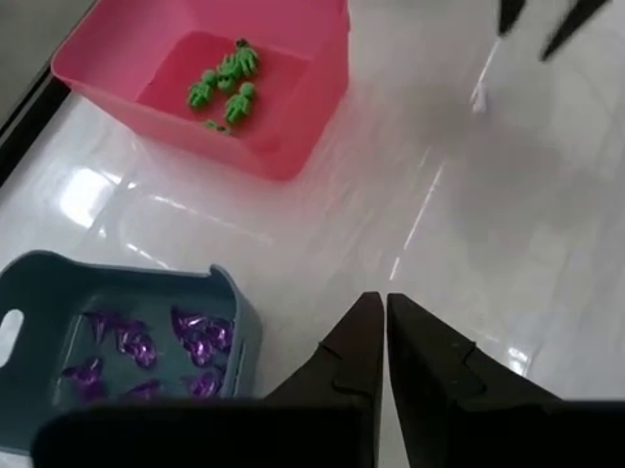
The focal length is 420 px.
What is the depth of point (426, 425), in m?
0.071
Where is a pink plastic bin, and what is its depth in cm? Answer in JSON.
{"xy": [143, 44], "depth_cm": 34.6}
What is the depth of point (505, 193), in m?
0.277
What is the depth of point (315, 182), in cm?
30.3
